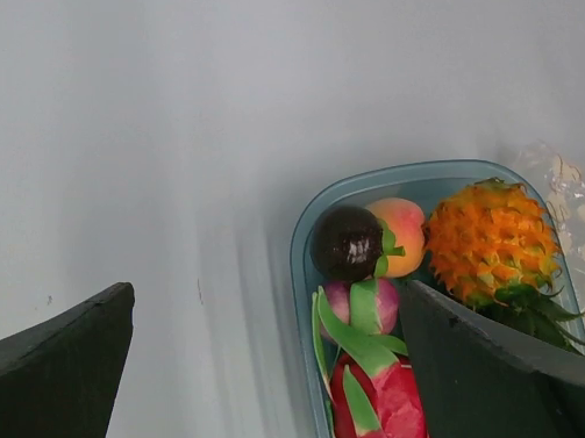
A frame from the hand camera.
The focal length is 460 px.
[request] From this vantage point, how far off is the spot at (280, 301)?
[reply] 44.0 centimetres
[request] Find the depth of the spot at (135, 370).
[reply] 40.6 centimetres
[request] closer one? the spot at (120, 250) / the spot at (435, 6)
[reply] the spot at (120, 250)
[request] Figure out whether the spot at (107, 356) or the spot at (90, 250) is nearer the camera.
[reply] the spot at (107, 356)
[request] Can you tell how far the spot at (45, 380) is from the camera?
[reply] 8.8 centimetres
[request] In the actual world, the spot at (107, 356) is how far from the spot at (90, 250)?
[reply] 32.8 centimetres
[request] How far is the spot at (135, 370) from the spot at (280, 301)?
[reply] 14.9 centimetres
